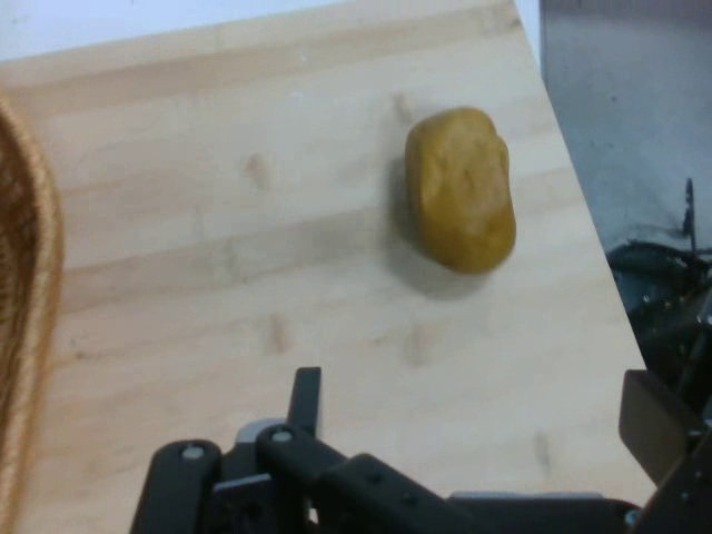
Which one is closer up, the surface at x=678, y=319 or the board at x=223, y=223?

The board at x=223, y=223 is closer.

Camera-to-surface at x=576, y=270 range (centimeters)?

39.3 cm.

From the camera, how far is the surface at x=195, y=191 (centimeters)?

Approximately 39.2 cm.

Camera distance of the surface at x=189, y=334 (centimeters)?

I'd say 36.9 cm.

Length of the straight line joining the board at x=223, y=223 and the surface at x=195, y=191 (centimeters)?

Looks like 2.5 cm.

Distance of the surface at x=365, y=353 from the lens (centimeters)?

I'd say 37.3 cm.

